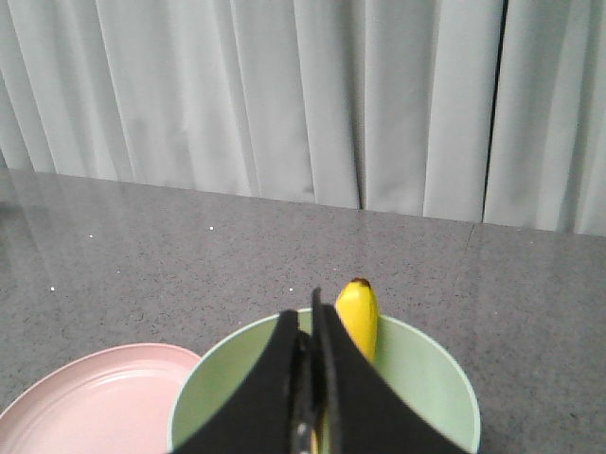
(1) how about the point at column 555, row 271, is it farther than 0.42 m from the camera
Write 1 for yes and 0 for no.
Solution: 1
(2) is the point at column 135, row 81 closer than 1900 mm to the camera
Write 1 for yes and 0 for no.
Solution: 1
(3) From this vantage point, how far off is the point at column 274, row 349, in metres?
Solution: ~0.091 m
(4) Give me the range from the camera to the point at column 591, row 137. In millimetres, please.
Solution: ~616 mm
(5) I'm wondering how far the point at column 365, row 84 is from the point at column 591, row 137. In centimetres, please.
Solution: ~31.4 cm
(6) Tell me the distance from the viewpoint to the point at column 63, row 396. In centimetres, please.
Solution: ~44.8 cm
